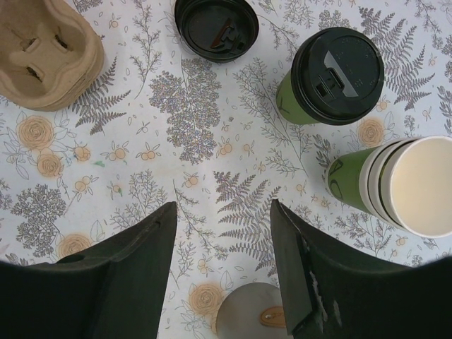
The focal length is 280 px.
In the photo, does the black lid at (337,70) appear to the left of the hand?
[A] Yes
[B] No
[B]
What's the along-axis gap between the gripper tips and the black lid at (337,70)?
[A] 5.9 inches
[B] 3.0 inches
[A]
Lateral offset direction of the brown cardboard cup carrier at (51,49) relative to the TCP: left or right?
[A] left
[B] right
[A]
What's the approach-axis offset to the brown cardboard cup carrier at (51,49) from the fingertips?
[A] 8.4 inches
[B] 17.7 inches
[A]
